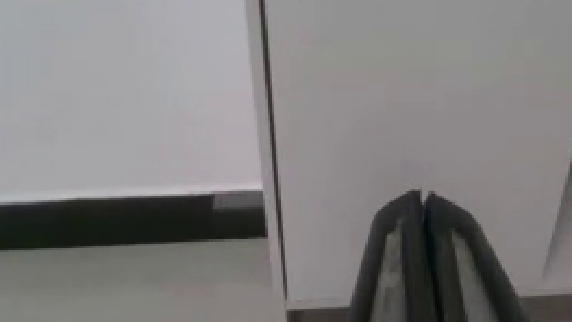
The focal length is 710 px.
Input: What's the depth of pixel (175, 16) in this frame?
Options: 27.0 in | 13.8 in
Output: 27.0 in
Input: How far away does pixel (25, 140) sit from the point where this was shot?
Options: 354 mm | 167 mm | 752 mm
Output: 752 mm
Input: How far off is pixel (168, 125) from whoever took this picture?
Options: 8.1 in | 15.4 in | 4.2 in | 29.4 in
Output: 29.4 in
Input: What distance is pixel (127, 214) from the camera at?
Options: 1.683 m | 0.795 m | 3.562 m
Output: 0.795 m
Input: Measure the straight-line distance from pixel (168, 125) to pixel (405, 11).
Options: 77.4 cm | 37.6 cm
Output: 37.6 cm
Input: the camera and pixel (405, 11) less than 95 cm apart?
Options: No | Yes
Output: Yes
